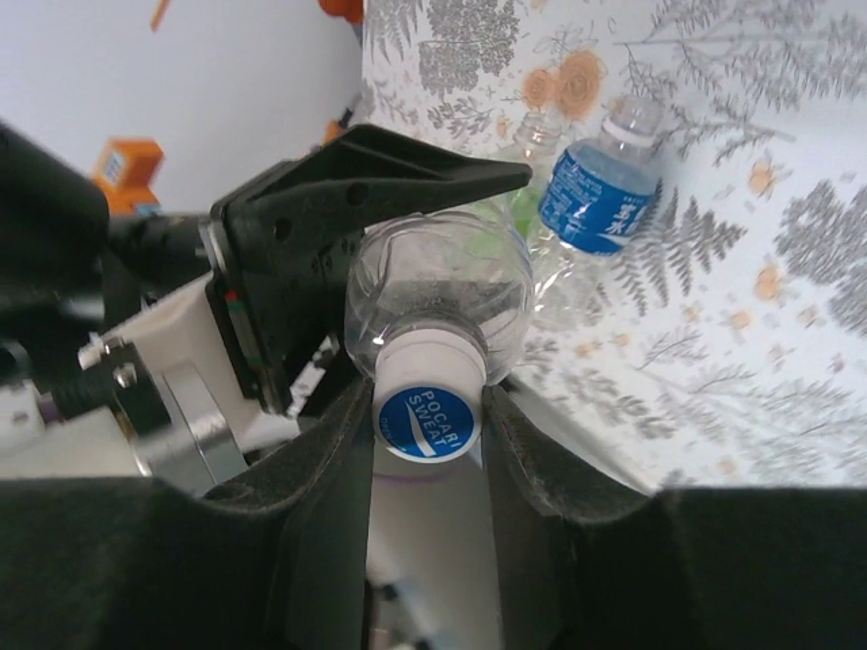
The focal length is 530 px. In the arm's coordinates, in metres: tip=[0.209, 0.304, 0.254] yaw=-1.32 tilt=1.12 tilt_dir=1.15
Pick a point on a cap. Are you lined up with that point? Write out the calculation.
Cap: at (428, 417)
Spot straight below the gripper: (834, 296)
Error right in the image ≈ 0.031 m (as if seen from straight overhead; perspective puts the point's pixel left of the landing spot)
Error up in the image ≈ 0.010 m (as if seen from straight overhead; perspective puts the point's pixel below the landing spot)
Image right, in the arm's axes = (cos(yaw), sin(yaw)) = (cos(-1.32), sin(-1.32)) = (0.248, -0.969)
Image up, in the arm's axes = (-sin(yaw), cos(yaw)) = (0.969, 0.248)
Move = error right × image right + error up × image up = 0.031 × (0.248, -0.969) + 0.010 × (0.969, 0.248) = (0.017, -0.028) m
Goal = tip + move = (0.209, 0.304) + (0.017, -0.028) = (0.226, 0.276) m
Length of the move = √(0.017² + (-0.028)²) = 0.033 m
Lined up (within 0.02 m)? 0.033 ≥ 0.02, so no
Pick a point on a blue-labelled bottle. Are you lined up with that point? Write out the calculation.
Blue-labelled bottle: at (596, 188)
Spot straight below the gripper: (834, 296)
Error right in the image ≈ -0.109 m
Error up in the image ≈ 0.051 m
Image right, in the arm's axes = (cos(yaw), sin(yaw)) = (cos(-1.32), sin(-1.32)) = (0.248, -0.969)
Image up, in the arm's axes = (-sin(yaw), cos(yaw)) = (0.969, 0.248)
Move = error right × image right + error up × image up = -0.109 × (0.248, -0.969) + 0.051 × (0.969, 0.248) = (0.022, 0.118) m
Goal = tip + move = (0.209, 0.304) + (0.022, 0.118) = (0.231, 0.422) m
Length of the move = √(0.022² + 0.118²) = 0.120 m
Lined up (within 0.02 m)? 0.120 ≥ 0.02, so no
